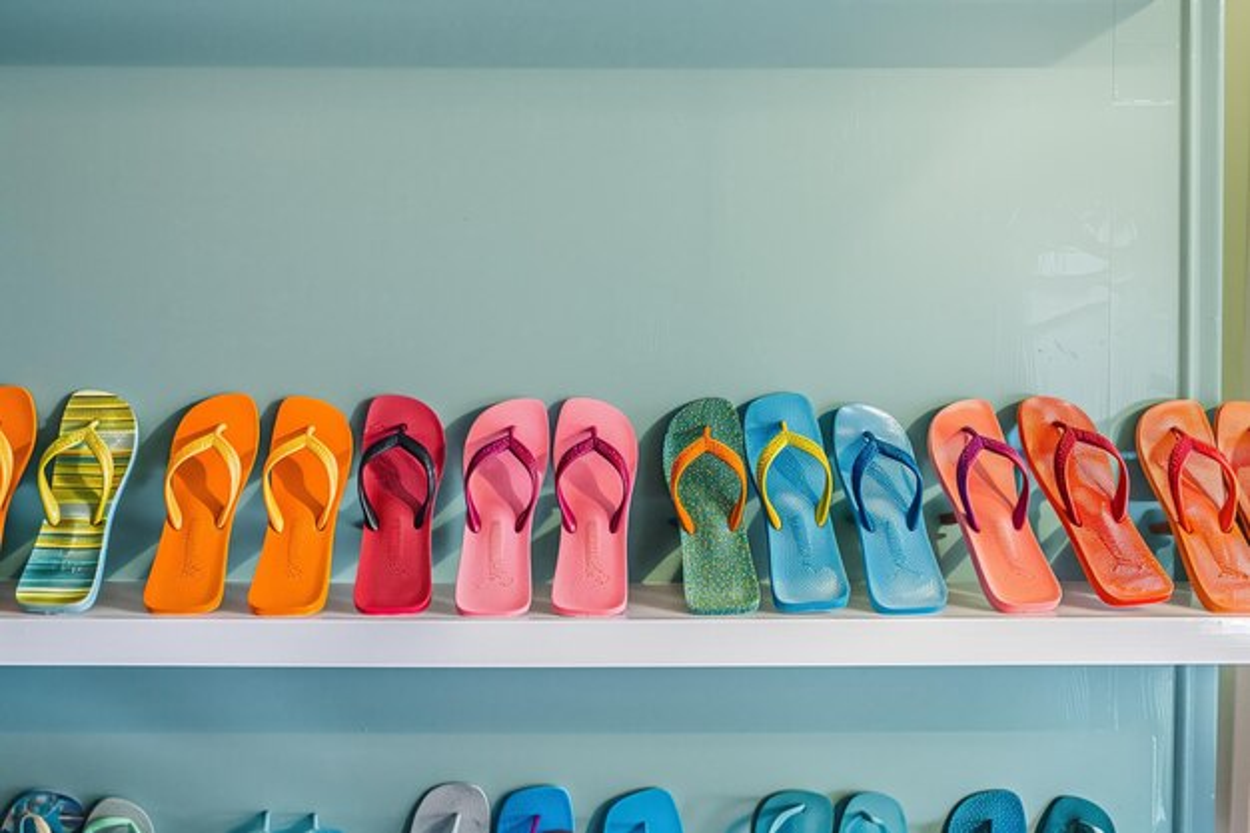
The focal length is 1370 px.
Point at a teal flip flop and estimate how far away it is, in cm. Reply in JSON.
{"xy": [795, 504], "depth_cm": 158.5}
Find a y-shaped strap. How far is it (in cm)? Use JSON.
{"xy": [100, 458], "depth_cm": 152.0}
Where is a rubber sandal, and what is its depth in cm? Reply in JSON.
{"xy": [78, 502], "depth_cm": 156.2}
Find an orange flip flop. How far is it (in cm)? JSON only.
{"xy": [202, 504], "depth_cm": 157.5}
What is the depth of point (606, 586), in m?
1.50
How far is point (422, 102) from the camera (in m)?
1.60
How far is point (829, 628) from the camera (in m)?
1.41
